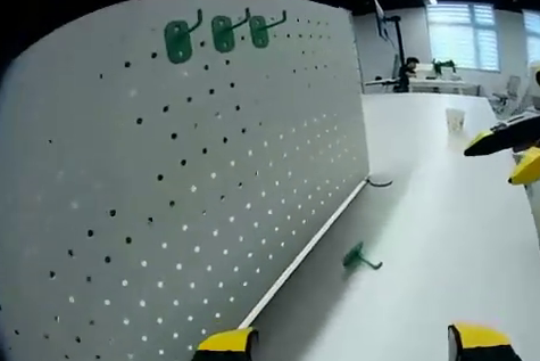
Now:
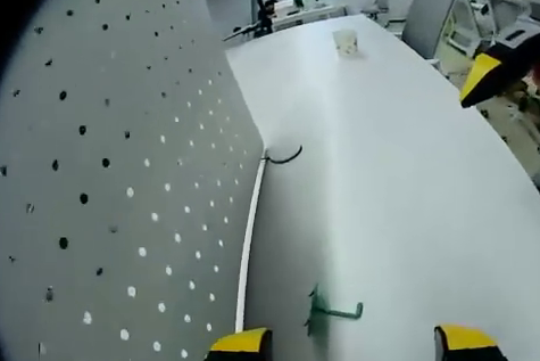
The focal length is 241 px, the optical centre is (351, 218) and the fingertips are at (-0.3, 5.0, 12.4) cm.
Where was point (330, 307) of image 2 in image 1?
[364, 257]
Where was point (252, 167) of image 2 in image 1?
[354, 182]
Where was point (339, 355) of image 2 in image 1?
[356, 283]
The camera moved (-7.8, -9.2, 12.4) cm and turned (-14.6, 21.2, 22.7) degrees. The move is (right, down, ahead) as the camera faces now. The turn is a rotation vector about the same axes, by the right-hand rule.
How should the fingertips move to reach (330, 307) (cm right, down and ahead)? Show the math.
Match in image 1: (364, 257)
Lens distortion: small
Corrected for the turn = (364, 257) rotated by (14.6, -21.2, -22.7) degrees = (277, 206)
Shift in y = 206 - 307 = -101 px
Pixels from centre = 206 - 218 = -12 px
Depth = (focal length * move down - pixels from centre * move ahead) / shift = (241 * (-9.2) - (-12) * 12.4) / (-101) = (-2217.2 - (-148.8)) / (-101) = -2068.4 / (-101) = 20.5 cm
Right of the camera ≈ -1.8 cm
Down from the camera ≈ 8.0 cm
From the fingertips = (right, down, depth) - fingertips = (-1.8, 8.0, 20.5) - (-0.3, 5.0, 12.4) = (-1.5, 3.0, 8.1) cm
Between the fingers? no
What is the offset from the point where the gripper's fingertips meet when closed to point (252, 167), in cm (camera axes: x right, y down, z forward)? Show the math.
Match in image 1: (354, 182)
Lens distortion: too large to triangulate
Depth by eye ≈ 28.9 cm
Right of the camera ≈ -12.7 cm
Down from the camera ≈ -6.5 cm
From the fingertips = (right, down, depth) - fingertips = (-12.7, -6.5, 28.9) - (-0.3, 5.0, 12.4) = (-12.4, -11.5, 16.5) cm
Between the fingers? no
